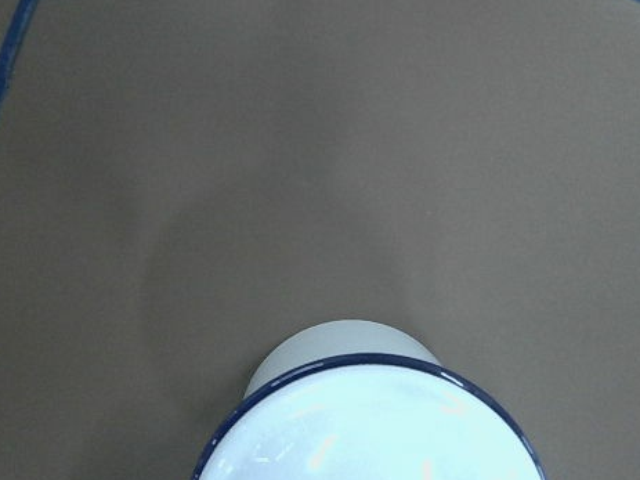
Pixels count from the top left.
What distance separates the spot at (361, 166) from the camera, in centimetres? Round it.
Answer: It's about 28 cm away.
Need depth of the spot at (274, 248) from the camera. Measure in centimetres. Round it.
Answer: 28 cm or so.
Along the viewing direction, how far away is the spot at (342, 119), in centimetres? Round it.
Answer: Its depth is about 28 cm.
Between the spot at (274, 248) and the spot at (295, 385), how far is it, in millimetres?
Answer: 106 mm
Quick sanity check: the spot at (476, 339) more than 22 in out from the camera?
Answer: no
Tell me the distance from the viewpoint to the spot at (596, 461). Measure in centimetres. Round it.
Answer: The spot at (596, 461) sits about 29 cm away.
